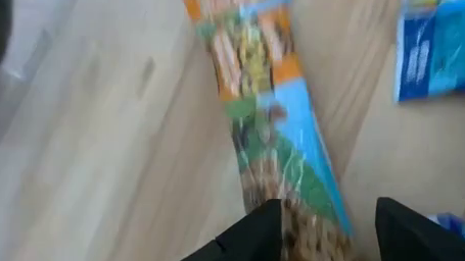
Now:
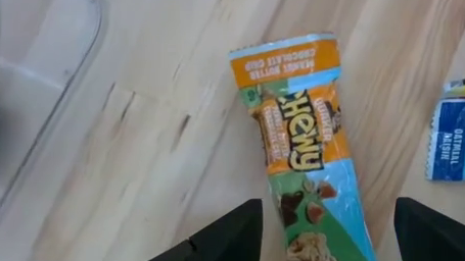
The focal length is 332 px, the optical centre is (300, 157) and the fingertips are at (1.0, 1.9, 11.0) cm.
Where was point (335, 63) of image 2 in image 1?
out of view
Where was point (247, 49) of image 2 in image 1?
out of view
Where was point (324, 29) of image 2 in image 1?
out of view
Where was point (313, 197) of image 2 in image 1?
[265, 119]
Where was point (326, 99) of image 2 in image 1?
[274, 20]
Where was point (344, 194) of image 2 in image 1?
[296, 113]
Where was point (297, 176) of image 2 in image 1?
[249, 99]
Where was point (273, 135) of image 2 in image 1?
[224, 62]
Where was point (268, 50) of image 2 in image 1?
out of view
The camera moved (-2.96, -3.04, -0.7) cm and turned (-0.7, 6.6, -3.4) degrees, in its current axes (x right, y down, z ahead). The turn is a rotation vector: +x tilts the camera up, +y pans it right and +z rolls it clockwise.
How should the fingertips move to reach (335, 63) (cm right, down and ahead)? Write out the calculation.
In image 1: out of view, so can't triangulate
Depth ≈ 12.8 cm
Right of the camera = (x - centre x) · depth / focal length = (335 - 300) · 12.8 / 332 = 1.3 cm
Down from the camera = (y - centre y) · depth / focal length = (63 - 157) · 12.8 / 332 = -3.6 cm
Offset = (right, down, depth) - fingertips = (1.3, -3.6, 12.8) - (1.0, 1.9, 11.0) = (0.3, -5.5, 1.8) cm
If I closed now, would that point be between the fingertips? no
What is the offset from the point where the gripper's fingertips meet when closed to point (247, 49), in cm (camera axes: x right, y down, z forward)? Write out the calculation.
In image 1: out of view, so can't triangulate
Depth ≈ 12.8 cm
Right of the camera = (x - centre x) · depth / focal length = (247 - 300) · 12.8 / 332 = -2.0 cm
Down from the camera = (y - centre y) · depth / focal length = (49 - 157) · 12.8 / 332 = -4.2 cm
Offset = (right, down, depth) - fingertips = (-2.0, -4.2, 12.8) - (1.0, 1.9, 11.0) = (-3.0, -6.1, 1.8) cm
If I closed now, would that point be between the fingertips? no
